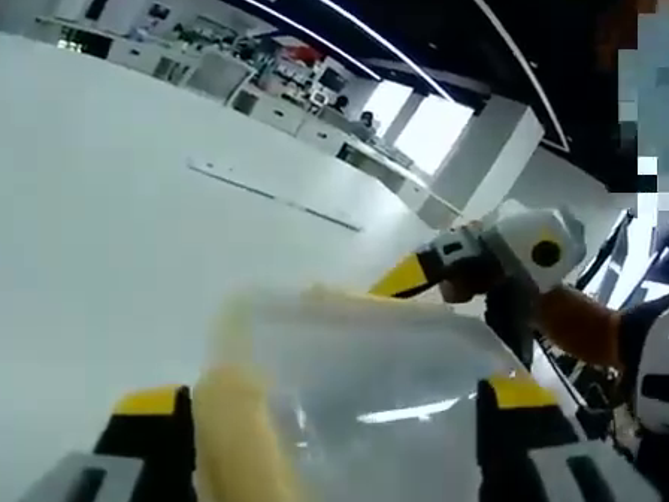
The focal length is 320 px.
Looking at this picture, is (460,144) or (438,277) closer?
(438,277)

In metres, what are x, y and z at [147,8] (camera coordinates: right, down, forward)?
(-1.363, -1.761, 1.457)

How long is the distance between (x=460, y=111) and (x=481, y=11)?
283.6 centimetres

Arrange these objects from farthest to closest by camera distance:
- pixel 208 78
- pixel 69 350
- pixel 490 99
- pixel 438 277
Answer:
pixel 490 99 > pixel 208 78 > pixel 438 277 > pixel 69 350

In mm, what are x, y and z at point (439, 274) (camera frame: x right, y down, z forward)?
(71, 16, 204)

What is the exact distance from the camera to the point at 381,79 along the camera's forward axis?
526.4cm

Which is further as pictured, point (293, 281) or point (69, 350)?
point (293, 281)

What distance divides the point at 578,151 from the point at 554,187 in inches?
31.84

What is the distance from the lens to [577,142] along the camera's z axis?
136.78 inches

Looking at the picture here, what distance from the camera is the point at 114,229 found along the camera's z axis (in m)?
0.20

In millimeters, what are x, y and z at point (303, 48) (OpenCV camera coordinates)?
(-541, -3645, 4814)

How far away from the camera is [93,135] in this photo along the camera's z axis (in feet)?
0.92

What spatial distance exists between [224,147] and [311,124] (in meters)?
2.01

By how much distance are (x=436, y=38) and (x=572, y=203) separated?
334.9cm

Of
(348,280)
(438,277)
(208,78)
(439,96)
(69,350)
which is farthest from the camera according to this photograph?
(439,96)

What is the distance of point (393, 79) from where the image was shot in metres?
5.30

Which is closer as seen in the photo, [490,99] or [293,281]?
[293,281]

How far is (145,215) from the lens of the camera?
0.768 ft

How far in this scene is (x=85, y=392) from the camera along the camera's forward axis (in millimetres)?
99

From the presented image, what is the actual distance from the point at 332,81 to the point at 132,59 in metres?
4.12

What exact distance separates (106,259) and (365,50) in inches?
243.86

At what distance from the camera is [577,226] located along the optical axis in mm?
211

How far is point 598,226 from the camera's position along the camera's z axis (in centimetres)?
358.9
